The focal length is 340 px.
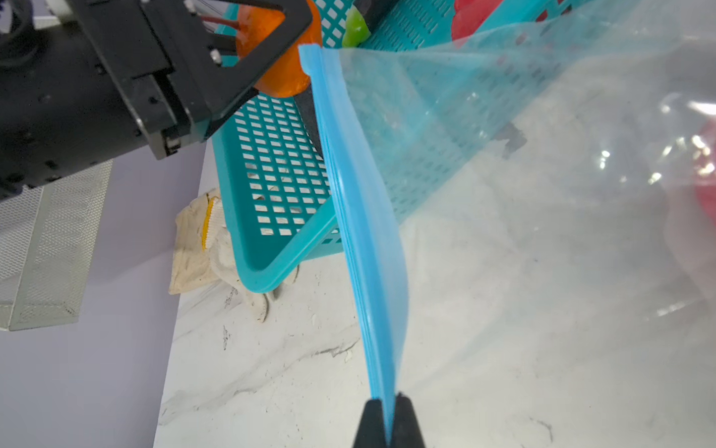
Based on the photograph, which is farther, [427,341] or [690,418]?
[427,341]

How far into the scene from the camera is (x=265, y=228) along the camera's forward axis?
256 mm

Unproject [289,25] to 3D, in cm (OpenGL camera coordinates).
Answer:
(-3.5, 9.8, -18.1)

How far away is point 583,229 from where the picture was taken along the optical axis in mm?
180

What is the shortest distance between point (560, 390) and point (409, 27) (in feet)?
0.926

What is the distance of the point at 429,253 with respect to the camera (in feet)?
0.819

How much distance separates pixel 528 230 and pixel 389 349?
0.160 metres

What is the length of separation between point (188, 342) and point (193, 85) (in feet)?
1.520

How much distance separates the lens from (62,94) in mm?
148

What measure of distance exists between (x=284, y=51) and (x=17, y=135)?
114 millimetres

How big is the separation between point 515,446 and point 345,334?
0.495ft

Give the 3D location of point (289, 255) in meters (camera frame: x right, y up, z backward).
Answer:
(-0.037, -0.016, -0.192)

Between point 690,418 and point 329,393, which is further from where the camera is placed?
point 329,393

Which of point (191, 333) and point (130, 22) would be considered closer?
point (130, 22)

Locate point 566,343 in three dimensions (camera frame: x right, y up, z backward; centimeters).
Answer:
(11.5, -6.1, -17.8)

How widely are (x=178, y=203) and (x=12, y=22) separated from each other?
0.498 meters

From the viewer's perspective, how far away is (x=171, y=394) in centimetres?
53.2

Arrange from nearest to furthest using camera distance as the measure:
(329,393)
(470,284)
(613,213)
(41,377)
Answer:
1. (613,213)
2. (470,284)
3. (329,393)
4. (41,377)

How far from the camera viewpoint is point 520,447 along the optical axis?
0.612 feet

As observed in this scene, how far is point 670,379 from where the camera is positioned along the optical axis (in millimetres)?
147

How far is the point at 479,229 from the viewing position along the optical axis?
0.225 metres

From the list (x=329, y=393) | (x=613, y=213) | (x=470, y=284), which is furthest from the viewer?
(x=329, y=393)

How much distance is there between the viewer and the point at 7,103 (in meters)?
0.141
